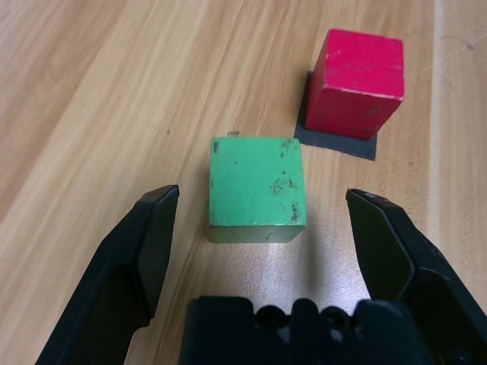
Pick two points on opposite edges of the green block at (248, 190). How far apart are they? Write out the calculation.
Actual size ≈ 3.8 cm
Edges: (210, 190), (304, 190)
Apparent size = 304 - 210 = 94 px
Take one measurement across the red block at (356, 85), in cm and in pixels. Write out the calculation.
Actual size ≈ 5.3 cm
Edges: (348, 136), (366, 34)
Apparent size = √((366 - 348)² + (136 - 34)²) = 104 px
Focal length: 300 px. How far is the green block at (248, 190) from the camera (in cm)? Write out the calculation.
Depth = focal length · actual size / apparent size = 300 · 3.8 / 94 = 12.1 cm
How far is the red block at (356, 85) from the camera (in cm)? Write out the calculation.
Depth = focal length · actual size / apparent size = 300 · 5.3 / 104 = 15.3 cm
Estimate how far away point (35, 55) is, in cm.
19.3
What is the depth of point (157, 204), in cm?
9.6
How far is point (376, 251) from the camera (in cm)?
9.8
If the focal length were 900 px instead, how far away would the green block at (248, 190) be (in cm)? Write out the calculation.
Depth = focal length · actual size / apparent size = 900 · 3.8 / 94 = 36.4 cm
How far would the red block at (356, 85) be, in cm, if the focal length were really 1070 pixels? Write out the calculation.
Depth = focal length · actual size / apparent size = 1070 · 5.3 / 104 = 54.5 cm
